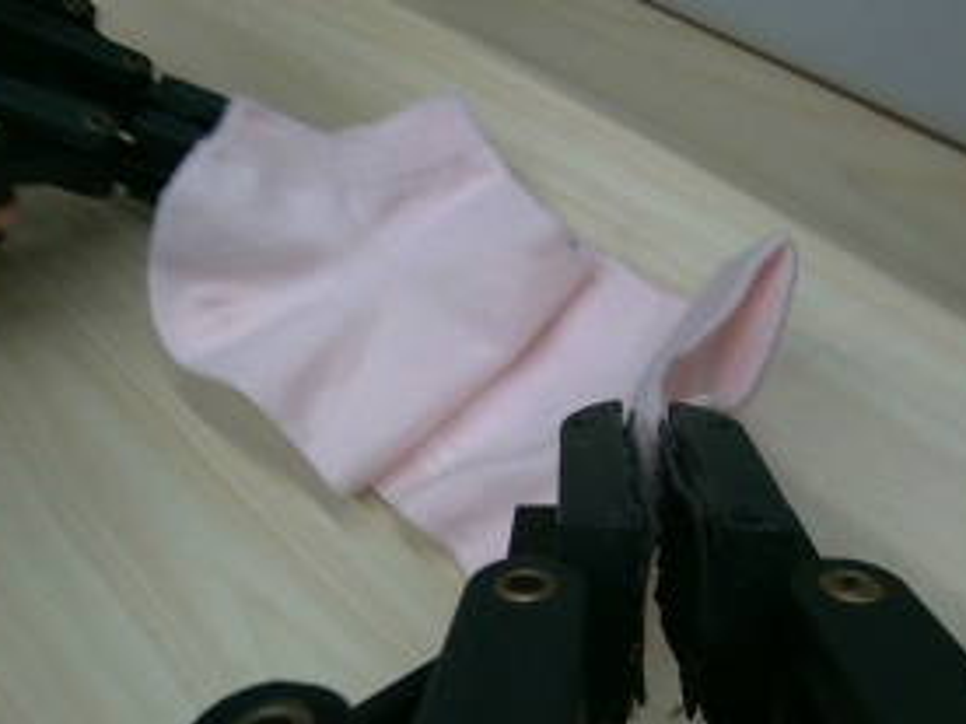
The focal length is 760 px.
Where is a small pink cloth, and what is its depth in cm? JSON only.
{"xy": [376, 288], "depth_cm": 18.4}
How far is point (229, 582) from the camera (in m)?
0.176
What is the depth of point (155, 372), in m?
0.206
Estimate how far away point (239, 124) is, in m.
0.190
